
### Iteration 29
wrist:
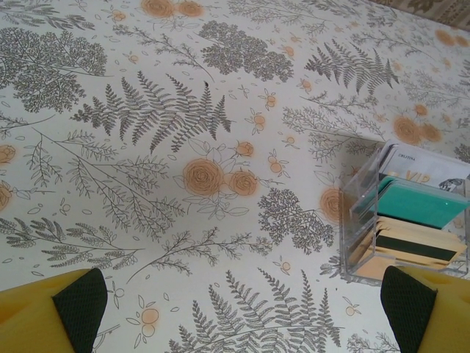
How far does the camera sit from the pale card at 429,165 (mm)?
Around 272 mm
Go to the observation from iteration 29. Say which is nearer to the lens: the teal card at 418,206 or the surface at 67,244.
The surface at 67,244

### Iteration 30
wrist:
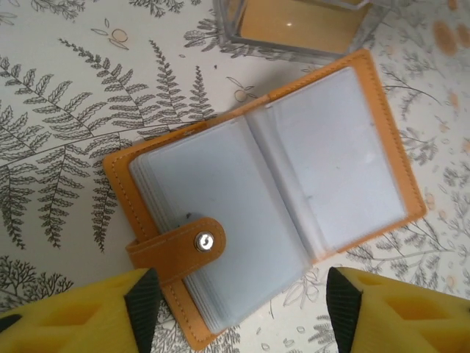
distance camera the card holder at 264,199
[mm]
Around 158 mm
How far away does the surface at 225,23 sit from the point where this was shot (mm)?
Around 172 mm

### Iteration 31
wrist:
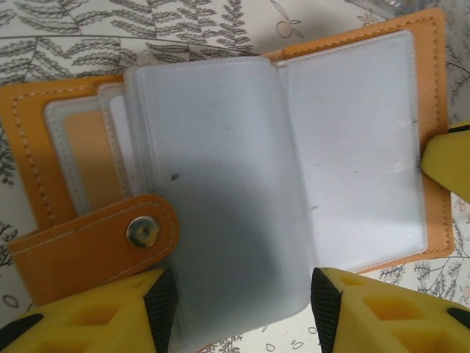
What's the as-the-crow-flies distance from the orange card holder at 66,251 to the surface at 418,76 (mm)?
Around 134 mm
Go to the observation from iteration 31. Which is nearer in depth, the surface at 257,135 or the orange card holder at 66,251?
The orange card holder at 66,251

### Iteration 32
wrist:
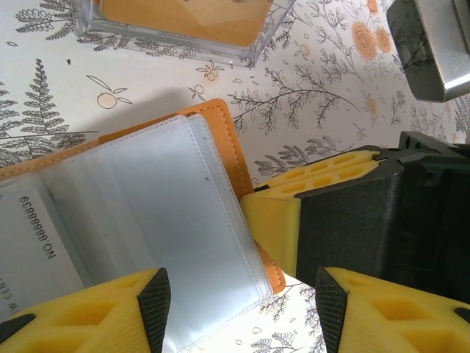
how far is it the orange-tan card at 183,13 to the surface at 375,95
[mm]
Around 212 mm
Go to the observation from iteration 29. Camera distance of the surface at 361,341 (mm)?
Around 258 mm

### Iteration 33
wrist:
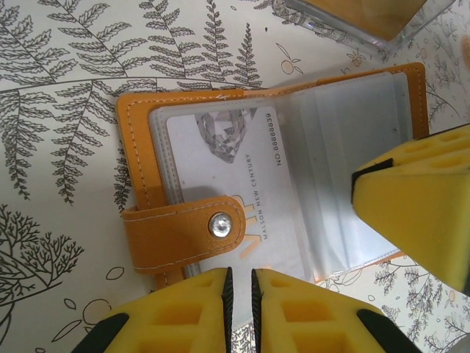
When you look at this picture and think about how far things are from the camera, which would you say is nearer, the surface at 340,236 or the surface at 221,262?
The surface at 221,262
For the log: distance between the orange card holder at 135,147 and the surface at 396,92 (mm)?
Around 129 mm

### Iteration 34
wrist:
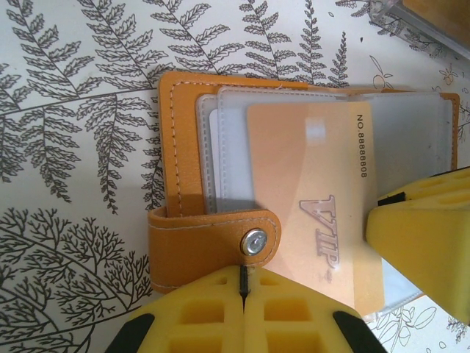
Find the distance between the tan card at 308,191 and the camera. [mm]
Around 103 mm
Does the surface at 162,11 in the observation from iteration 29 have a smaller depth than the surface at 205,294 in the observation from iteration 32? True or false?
False
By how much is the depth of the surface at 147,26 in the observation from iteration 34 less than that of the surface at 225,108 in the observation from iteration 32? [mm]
39 mm
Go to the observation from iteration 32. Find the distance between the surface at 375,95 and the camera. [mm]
Around 280 mm
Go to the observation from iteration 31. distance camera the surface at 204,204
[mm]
Around 97 mm
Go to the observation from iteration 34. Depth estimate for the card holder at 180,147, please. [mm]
Around 88 mm
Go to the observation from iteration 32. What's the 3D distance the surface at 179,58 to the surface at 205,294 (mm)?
Around 126 mm
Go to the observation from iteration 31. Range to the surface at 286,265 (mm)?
Around 108 mm
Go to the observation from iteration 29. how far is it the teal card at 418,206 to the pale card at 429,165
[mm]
Around 41 mm
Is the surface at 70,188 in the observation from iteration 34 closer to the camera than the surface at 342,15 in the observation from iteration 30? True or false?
True
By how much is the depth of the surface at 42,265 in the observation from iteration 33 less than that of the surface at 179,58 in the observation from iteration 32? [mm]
68 mm
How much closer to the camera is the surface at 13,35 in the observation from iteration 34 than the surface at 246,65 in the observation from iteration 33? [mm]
67 mm
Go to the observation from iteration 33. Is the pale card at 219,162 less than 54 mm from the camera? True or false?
False
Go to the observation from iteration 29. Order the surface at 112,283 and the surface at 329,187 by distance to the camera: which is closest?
The surface at 112,283
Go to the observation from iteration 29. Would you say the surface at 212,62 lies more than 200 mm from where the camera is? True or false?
True
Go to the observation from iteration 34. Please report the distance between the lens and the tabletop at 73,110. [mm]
Around 81 mm
